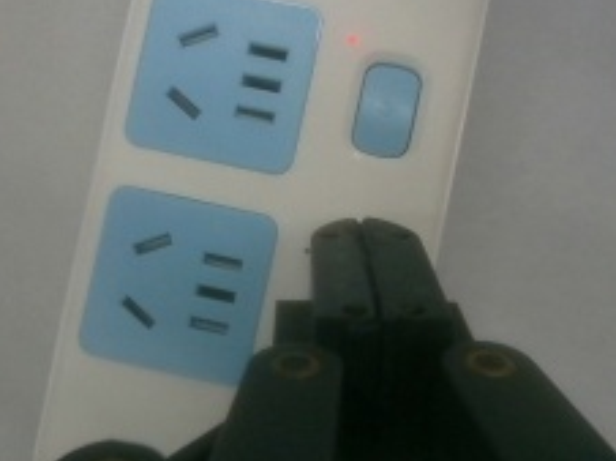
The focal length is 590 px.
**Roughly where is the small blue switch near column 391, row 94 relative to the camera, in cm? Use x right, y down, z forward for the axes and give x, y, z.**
(1.6, -2.6, 11.6)

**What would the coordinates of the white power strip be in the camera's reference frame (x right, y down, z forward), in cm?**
(-0.3, -2.4, 11.6)

